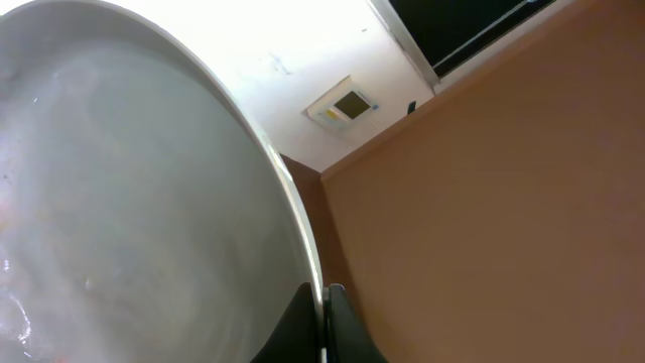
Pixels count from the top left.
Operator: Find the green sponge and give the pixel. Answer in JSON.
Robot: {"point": null}
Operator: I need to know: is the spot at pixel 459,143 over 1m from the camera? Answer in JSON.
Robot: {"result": false}
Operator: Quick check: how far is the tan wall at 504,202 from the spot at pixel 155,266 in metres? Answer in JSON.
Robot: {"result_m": 0.698}
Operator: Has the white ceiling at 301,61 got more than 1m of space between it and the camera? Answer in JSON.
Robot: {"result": false}
